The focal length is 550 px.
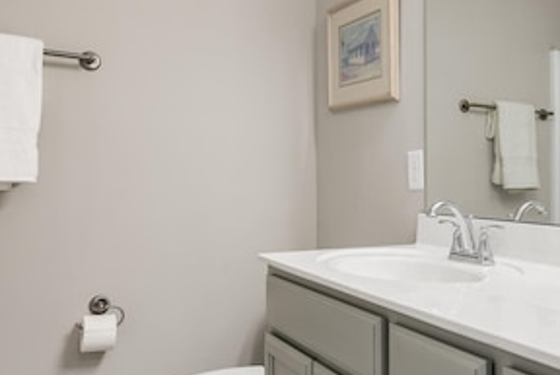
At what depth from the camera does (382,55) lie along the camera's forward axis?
1.95 m

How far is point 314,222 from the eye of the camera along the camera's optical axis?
2.48 metres

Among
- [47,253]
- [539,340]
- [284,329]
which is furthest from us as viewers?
[47,253]

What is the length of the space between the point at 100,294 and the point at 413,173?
121cm

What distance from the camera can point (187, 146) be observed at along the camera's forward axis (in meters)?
2.27

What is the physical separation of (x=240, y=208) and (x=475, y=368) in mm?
1654

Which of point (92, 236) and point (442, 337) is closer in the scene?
point (442, 337)

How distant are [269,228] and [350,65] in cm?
77

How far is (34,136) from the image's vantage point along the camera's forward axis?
1.95 metres

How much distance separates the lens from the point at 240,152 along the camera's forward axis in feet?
7.71

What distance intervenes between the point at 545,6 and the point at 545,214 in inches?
21.5

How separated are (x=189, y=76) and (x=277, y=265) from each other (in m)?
1.07

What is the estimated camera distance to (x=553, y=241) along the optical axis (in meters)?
1.30

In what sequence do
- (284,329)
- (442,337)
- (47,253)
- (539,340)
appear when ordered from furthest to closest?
(47,253) > (284,329) > (442,337) > (539,340)

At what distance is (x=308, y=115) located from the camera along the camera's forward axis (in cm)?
246

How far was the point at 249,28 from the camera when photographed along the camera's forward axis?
2.37 meters

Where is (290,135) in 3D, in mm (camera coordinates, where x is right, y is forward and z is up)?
(67, 2432, 226)

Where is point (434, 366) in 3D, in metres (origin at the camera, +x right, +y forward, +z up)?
(0.25, 0.85, -0.29)

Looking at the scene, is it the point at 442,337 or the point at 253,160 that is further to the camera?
the point at 253,160

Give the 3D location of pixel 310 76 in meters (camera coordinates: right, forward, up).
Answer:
(0.15, 2.47, 0.49)

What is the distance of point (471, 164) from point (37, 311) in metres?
1.55

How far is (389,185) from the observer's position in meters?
1.96

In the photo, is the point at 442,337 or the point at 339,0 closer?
the point at 442,337
